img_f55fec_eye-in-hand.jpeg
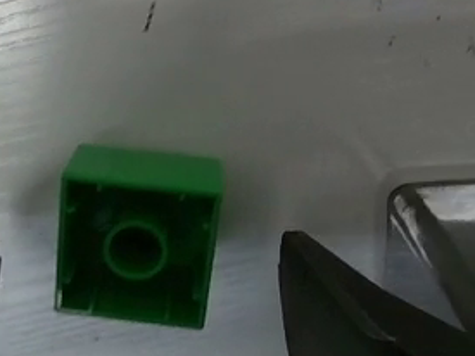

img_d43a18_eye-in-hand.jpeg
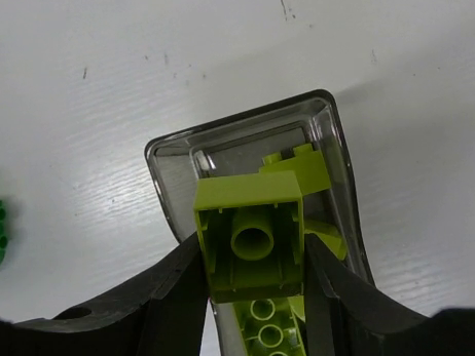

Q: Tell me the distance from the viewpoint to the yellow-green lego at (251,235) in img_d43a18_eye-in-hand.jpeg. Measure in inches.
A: Depth: 5.3 in.
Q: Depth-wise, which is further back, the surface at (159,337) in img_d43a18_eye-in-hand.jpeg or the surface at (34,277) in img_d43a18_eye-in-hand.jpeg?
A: The surface at (34,277) in img_d43a18_eye-in-hand.jpeg, by depth.
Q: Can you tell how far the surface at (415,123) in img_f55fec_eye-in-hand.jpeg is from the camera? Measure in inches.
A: That's 6.0 in.
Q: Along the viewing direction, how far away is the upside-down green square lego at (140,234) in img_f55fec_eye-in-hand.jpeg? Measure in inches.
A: 5.6 in or so.
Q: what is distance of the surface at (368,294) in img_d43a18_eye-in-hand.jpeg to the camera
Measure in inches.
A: Somewhere near 3.4 in.
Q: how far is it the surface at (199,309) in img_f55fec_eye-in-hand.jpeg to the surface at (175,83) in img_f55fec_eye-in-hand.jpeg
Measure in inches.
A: Straight line: 1.9 in.
